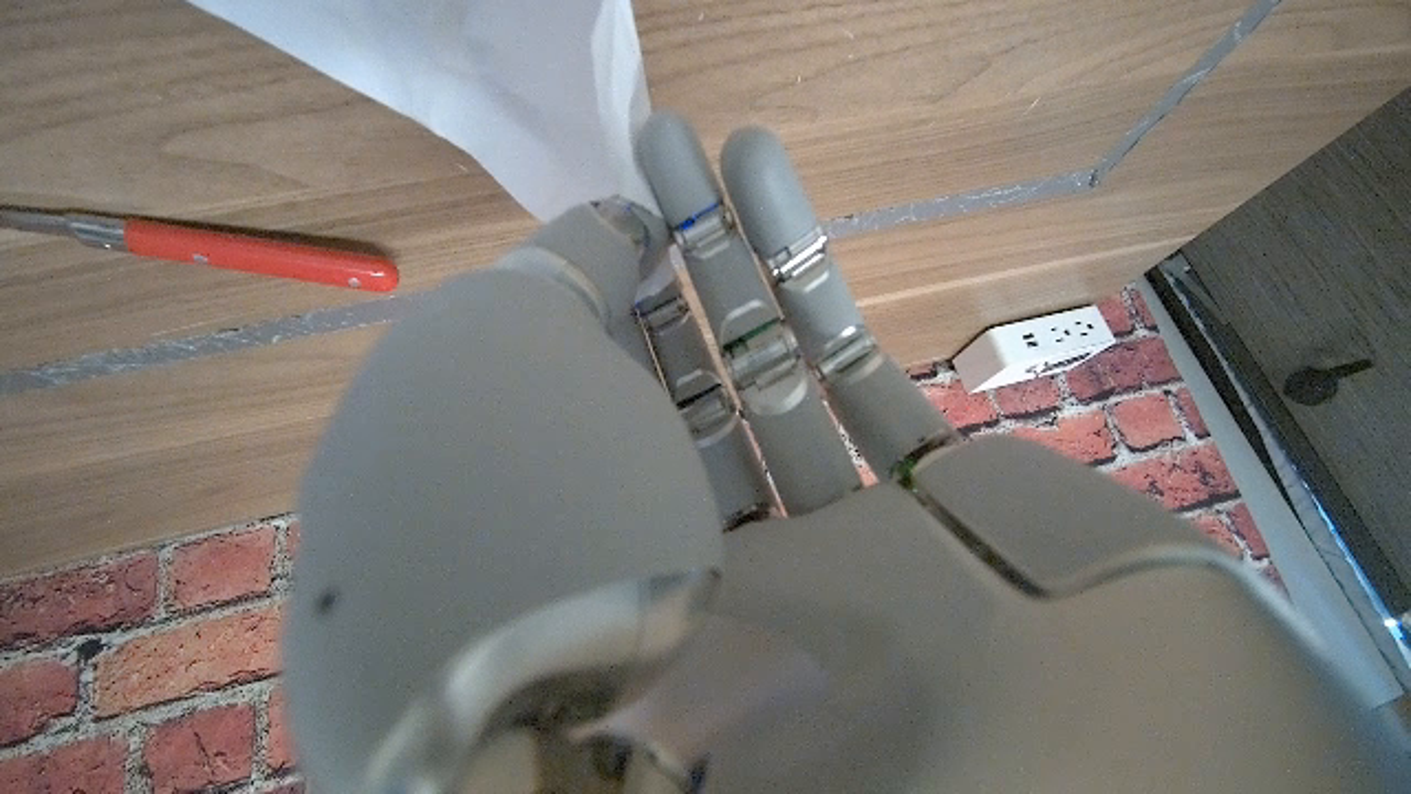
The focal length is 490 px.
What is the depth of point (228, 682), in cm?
43.1
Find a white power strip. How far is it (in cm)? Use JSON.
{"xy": [1030, 349], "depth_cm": 53.2}
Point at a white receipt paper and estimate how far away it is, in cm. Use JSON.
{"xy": [408, 56], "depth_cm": 15.5}
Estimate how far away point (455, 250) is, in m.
0.244
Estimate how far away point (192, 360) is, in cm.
26.1
